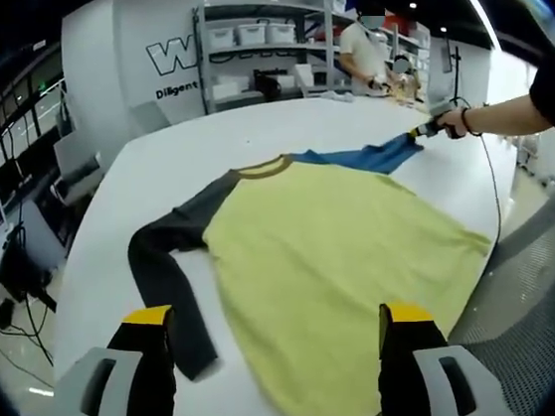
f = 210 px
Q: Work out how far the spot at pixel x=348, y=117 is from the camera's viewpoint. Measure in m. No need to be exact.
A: ~0.77 m
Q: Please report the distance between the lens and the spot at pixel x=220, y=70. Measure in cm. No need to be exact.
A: ~220 cm
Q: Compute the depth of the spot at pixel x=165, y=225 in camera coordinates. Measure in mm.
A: ~273 mm
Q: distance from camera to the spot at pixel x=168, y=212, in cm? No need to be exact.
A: ~33 cm
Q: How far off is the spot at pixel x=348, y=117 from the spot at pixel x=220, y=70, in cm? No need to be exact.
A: ~222 cm
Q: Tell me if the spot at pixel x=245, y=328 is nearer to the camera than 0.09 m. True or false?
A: false
